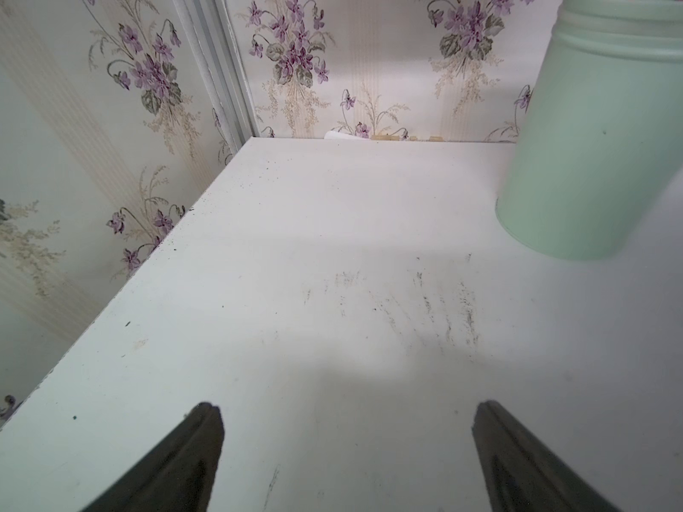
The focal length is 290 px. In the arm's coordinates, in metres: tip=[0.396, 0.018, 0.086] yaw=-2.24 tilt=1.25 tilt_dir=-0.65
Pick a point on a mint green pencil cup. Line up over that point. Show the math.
Mint green pencil cup: at (649, 66)
Going straight down, the gripper lands at: (359, 469)
Offset right in the image ≈ 0.154 m
Offset up in the image ≈ 0.132 m
Image right, in the arm's axes = (cos(yaw), sin(yaw)) = (cos(-2.24), sin(-2.24)) = (-0.620, -0.784)
Image up, in the arm's axes = (-sin(yaw), cos(yaw)) = (0.784, -0.620)
Move = offset right × image right + offset up × image up = 0.154 × (-0.620, -0.784) + 0.132 × (0.784, -0.620) = (0.008, -0.203) m
Goal = tip + move = (0.396, 0.018) + (0.008, -0.203) = (0.404, -0.185) m
Length of the move = √(0.008² + (-0.203)²) = 0.203 m
Lined up before moving (within 0.02 m)? 0.203 ≥ 0.02, so no
